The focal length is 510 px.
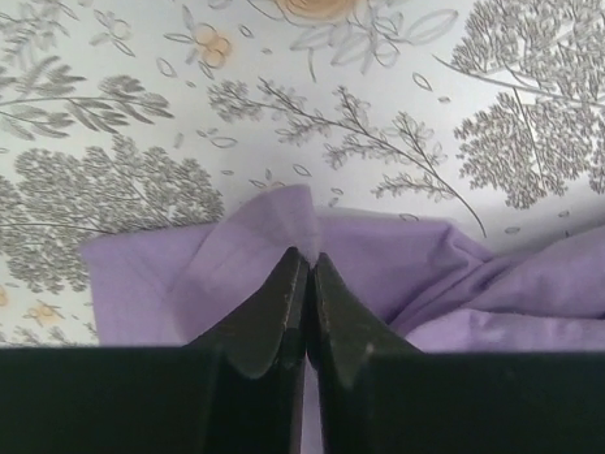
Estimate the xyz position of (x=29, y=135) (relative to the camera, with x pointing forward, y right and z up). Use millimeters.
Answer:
(238, -128, 43)

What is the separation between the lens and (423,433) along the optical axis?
1.21 inches

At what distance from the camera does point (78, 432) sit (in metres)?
0.031

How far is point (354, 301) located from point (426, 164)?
0.121m

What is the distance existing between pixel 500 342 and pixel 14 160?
0.784 feet

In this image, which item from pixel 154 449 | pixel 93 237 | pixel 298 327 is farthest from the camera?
pixel 93 237

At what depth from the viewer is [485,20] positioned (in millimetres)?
181

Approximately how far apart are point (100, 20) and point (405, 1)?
0.124 meters

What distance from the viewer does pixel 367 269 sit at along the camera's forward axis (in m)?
0.234

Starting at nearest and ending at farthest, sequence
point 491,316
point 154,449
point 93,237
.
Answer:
point 154,449, point 491,316, point 93,237

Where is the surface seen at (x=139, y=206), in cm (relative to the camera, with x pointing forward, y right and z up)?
(24.4, -7.7, 1.0)

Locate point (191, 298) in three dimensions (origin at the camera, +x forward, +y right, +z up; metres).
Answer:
(0.256, -0.055, -0.035)

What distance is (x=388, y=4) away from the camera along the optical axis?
0.185 meters

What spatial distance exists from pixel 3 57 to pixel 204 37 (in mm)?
95

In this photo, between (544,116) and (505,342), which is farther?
(505,342)

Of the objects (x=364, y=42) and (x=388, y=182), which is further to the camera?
(x=388, y=182)

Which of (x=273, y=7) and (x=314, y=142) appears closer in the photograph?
(x=273, y=7)

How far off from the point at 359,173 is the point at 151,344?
0.149 m

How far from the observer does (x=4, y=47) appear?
8.67 inches

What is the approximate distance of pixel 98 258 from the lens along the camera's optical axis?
0.262 meters

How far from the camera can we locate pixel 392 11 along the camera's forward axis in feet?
0.609

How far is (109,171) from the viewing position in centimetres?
23.9

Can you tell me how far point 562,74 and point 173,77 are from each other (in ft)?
0.505
